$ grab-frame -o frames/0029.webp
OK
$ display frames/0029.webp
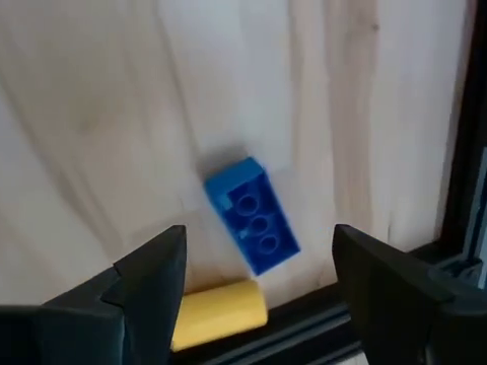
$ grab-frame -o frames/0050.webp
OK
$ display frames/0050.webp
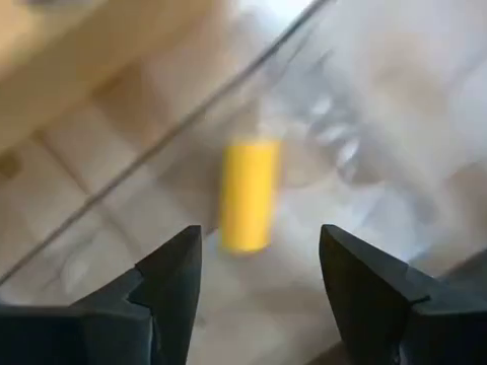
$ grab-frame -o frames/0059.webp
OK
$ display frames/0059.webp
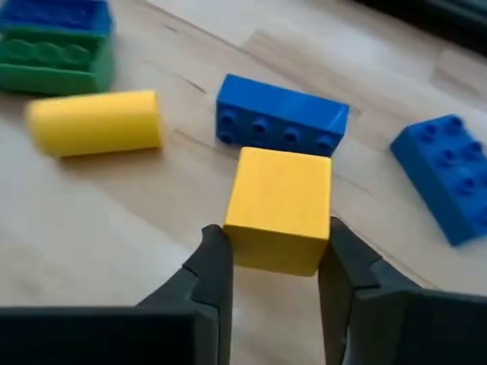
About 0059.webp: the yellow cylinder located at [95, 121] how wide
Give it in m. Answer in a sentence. The width of the yellow cylinder located at [95, 121] is 0.030 metres.
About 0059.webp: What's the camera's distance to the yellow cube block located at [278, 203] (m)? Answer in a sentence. From where the picture was taken, the yellow cube block located at [278, 203] is about 0.097 metres away.
